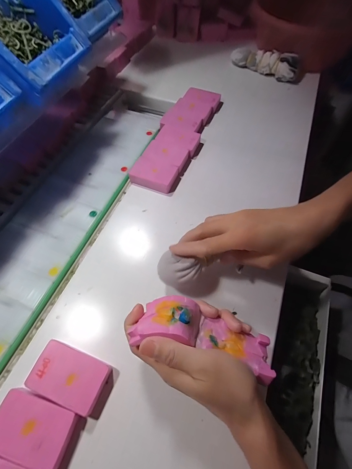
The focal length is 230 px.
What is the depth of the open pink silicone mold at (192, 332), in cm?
20.9
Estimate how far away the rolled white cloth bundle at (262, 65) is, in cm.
49.6
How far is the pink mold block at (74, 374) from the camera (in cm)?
23.4
